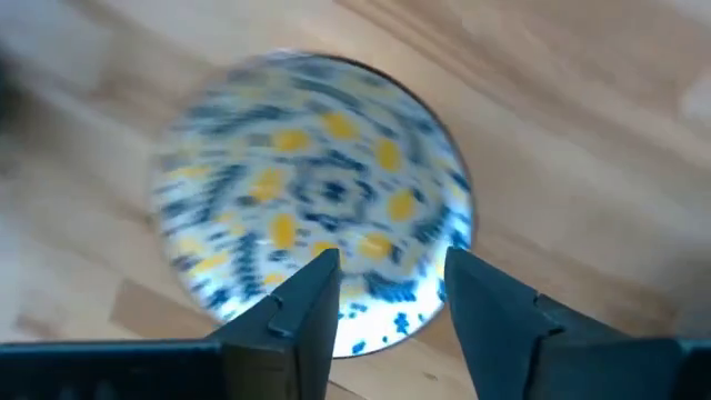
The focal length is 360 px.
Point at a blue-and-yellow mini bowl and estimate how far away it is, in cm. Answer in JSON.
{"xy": [317, 195], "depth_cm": 18.9}
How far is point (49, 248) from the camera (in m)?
0.23
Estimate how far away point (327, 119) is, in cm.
17.7
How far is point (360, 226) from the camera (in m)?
0.19
